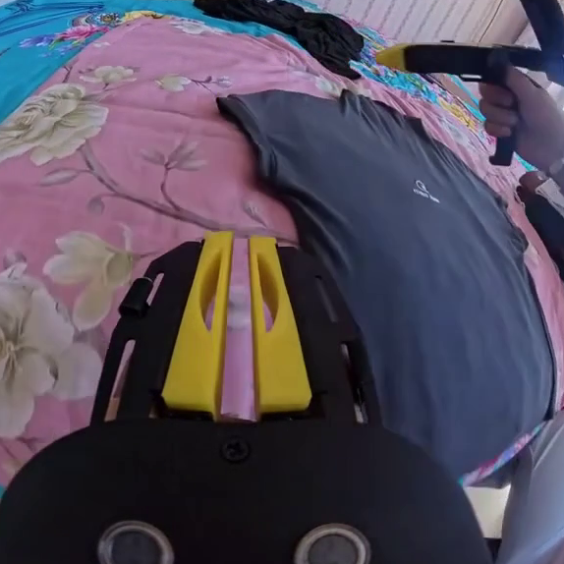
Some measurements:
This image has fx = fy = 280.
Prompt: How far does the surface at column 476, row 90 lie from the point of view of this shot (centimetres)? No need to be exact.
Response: 140

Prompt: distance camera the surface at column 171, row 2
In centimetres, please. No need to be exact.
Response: 52

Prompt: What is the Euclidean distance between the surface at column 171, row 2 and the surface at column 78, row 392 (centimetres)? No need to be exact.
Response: 102

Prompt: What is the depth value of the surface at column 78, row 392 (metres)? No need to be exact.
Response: 0.14

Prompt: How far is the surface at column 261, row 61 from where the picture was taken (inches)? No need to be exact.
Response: 16

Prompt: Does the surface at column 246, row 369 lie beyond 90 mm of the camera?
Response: yep

